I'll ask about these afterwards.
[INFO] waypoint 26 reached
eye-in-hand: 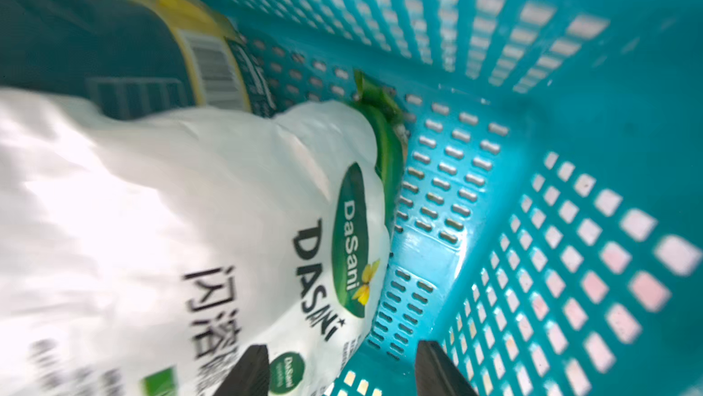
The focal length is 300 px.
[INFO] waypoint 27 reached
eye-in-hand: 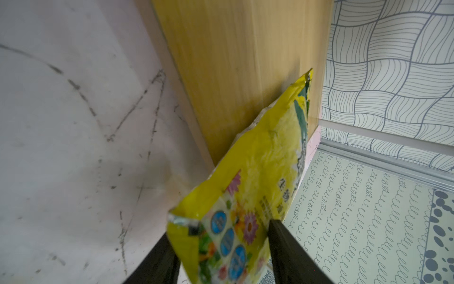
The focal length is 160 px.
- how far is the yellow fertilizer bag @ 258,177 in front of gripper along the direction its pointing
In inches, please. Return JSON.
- {"estimate_in": 0.3}
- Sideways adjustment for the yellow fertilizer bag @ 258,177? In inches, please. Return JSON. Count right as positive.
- {"right_in": 0.7}
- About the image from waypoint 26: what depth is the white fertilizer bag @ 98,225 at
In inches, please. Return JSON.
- {"estimate_in": 3.0}
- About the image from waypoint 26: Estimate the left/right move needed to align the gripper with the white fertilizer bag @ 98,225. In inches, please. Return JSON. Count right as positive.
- {"right_in": -2.4}
